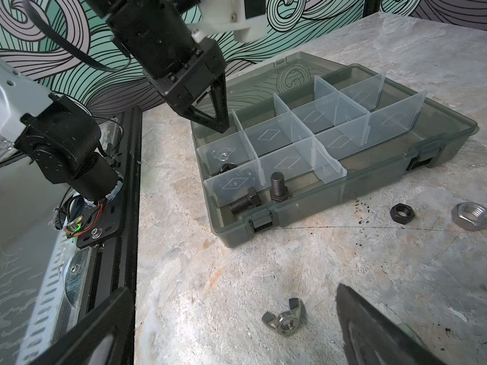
Q: how far till the fingertips are even with the box at column 326, row 203
Options: 13.7 centimetres | 2.9 centimetres | 6.3 centimetres | 29.9 centimetres
A: 13.7 centimetres
